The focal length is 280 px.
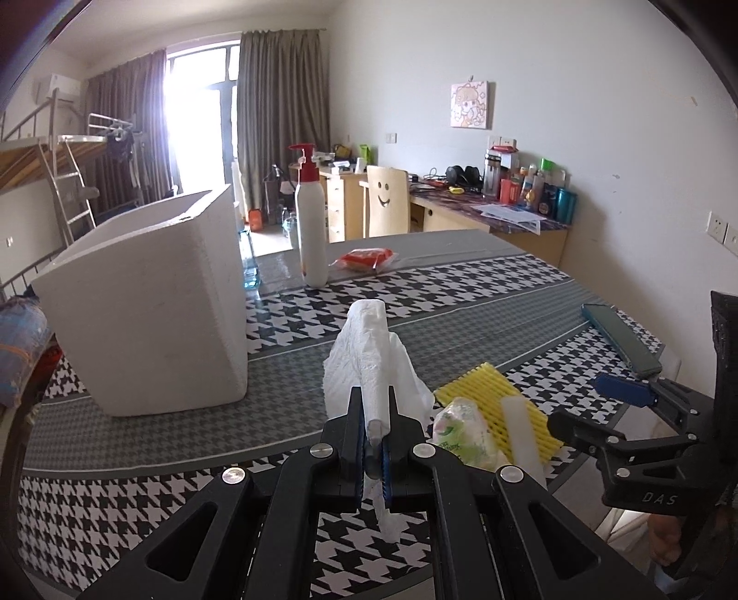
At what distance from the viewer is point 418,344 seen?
0.978 ft

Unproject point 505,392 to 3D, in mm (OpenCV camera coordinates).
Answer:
(119, 63, 227)

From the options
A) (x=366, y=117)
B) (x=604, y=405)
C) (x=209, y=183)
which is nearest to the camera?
(x=604, y=405)

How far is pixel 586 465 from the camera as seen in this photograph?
0.538ft

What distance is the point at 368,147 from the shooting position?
90.96 inches

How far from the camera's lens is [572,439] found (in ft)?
0.400

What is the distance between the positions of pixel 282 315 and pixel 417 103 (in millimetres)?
2000

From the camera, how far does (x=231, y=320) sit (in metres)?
0.213

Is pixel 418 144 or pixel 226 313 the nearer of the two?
pixel 226 313

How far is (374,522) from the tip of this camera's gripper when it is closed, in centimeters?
9.5

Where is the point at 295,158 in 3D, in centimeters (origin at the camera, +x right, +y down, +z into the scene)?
(-96.6, -208.0, 310.4)

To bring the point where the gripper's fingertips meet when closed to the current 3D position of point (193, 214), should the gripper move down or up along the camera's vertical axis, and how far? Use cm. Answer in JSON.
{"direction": "up", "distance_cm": 10.2}

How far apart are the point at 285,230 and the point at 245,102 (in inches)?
77.34

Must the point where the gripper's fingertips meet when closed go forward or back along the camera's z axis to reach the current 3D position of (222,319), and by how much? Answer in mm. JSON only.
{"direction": "forward", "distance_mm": 52}

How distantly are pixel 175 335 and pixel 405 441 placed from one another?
0.574 feet

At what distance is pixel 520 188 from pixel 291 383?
1260mm

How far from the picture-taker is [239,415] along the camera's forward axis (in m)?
0.213

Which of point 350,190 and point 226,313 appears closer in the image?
point 226,313

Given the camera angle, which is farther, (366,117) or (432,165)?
(366,117)

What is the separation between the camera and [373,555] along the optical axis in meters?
0.129

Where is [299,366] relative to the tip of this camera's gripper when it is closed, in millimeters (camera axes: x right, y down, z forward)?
(-69, 9, 135)

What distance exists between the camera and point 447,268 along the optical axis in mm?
460

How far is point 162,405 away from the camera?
0.641ft

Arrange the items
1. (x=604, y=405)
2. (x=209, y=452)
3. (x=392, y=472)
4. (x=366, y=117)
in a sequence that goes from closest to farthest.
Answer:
(x=392, y=472) < (x=209, y=452) < (x=604, y=405) < (x=366, y=117)

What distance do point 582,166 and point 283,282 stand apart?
4.010 feet

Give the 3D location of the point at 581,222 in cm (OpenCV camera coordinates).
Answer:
(88.6, -41.6, 90.2)

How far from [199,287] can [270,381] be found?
12.0 cm
